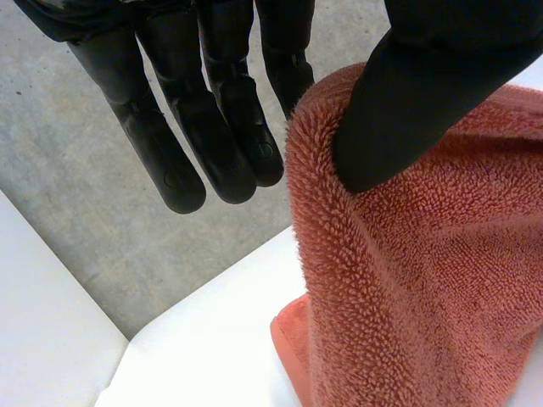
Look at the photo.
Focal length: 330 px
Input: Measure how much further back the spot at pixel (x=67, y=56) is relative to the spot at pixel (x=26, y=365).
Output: 0.162 metres
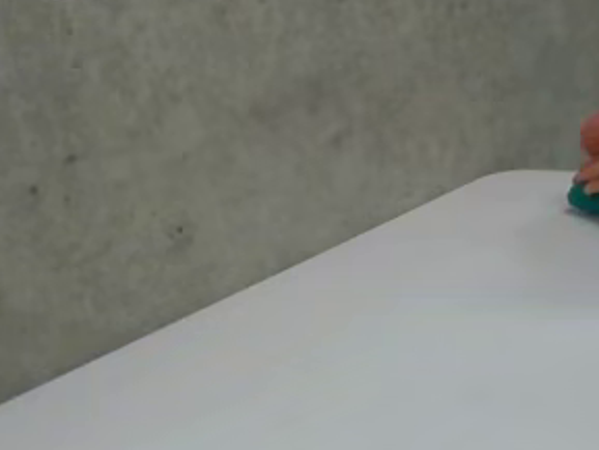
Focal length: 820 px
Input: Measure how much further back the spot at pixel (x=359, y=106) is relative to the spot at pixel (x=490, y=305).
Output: 0.264 metres
